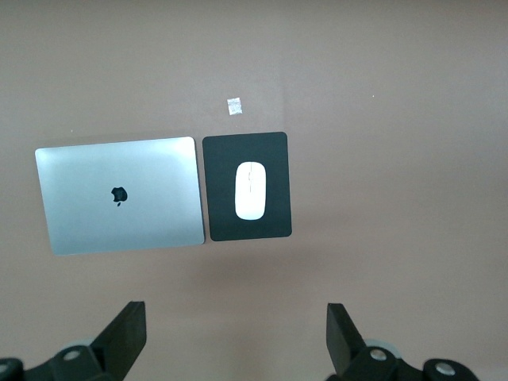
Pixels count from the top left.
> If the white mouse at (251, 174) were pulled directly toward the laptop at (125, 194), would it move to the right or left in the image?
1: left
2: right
1: left
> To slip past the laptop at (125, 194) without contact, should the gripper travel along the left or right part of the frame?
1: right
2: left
1: right
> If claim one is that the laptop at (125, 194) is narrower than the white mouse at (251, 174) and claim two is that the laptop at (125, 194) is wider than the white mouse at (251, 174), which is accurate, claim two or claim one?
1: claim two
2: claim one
1: claim two
